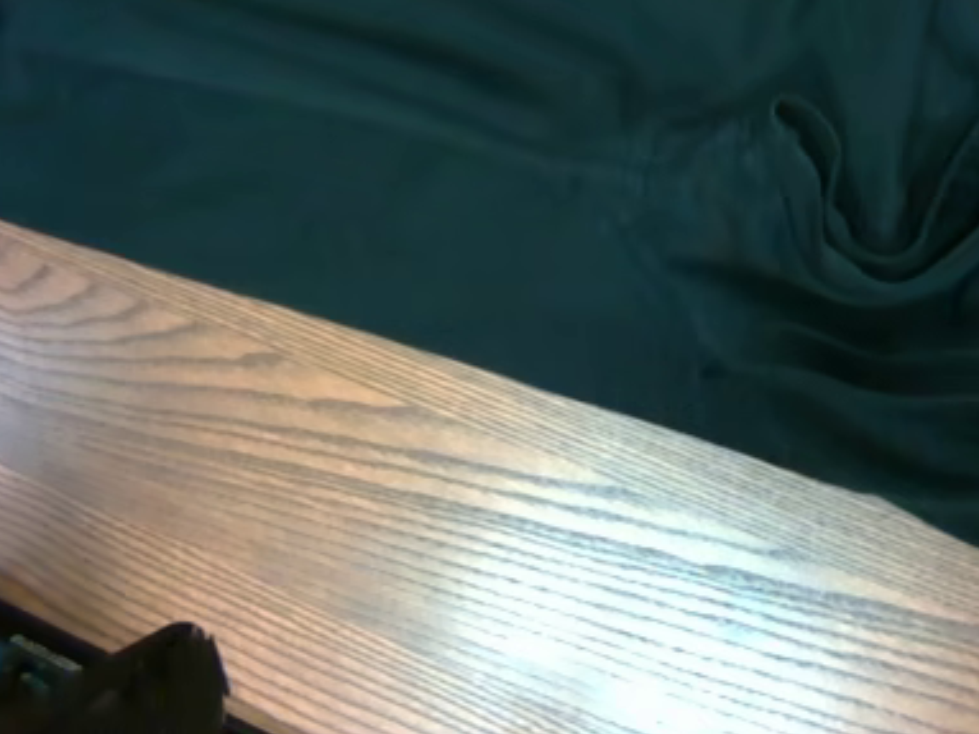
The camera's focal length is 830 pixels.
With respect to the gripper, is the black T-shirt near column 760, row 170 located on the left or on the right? Going by the photo, right.
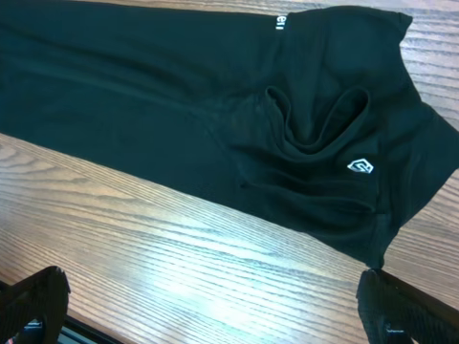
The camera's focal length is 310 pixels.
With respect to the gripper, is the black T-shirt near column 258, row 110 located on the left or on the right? Going by the photo, right.
